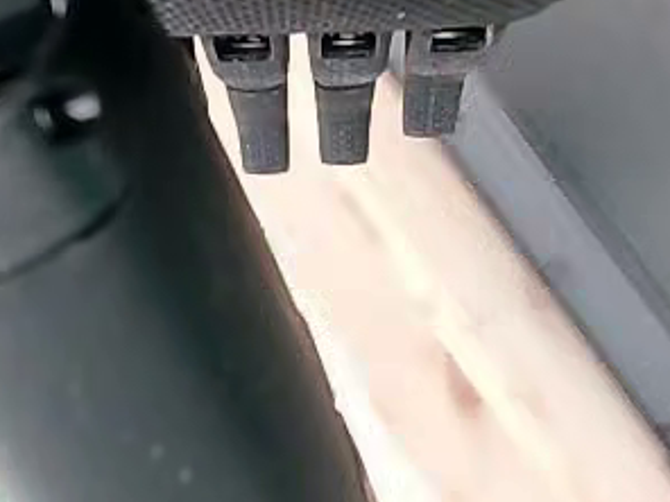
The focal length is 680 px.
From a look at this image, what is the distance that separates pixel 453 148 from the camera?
1.205ft

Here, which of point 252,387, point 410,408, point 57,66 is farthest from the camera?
point 410,408

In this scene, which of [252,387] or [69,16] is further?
[252,387]

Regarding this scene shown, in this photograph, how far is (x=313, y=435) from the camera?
3.27 inches

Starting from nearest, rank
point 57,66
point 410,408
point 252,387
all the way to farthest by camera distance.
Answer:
1. point 57,66
2. point 252,387
3. point 410,408

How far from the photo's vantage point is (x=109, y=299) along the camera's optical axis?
0.059 m

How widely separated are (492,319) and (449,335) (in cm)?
2.9

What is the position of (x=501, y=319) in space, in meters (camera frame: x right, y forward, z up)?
(0.085, 0.368, -0.036)

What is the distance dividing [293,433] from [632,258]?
1.113 ft

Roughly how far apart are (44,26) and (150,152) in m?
0.014

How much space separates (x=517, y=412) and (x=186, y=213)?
12.25 inches

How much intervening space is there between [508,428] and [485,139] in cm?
14.8

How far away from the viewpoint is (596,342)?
36.8 centimetres

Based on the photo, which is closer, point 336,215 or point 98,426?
point 98,426

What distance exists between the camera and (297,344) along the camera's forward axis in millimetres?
81

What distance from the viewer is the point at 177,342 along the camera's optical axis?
0.064m

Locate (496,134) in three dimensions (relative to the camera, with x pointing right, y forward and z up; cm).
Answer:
(8.5, 37.7, 6.3)

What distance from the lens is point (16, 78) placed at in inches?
1.96

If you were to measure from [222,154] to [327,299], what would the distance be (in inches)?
10.30

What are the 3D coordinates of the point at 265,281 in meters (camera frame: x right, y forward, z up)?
(-0.008, 0.075, -0.003)

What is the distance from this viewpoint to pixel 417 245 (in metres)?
0.366

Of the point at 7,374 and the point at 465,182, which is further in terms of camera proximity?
the point at 465,182

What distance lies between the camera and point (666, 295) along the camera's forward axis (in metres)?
0.379
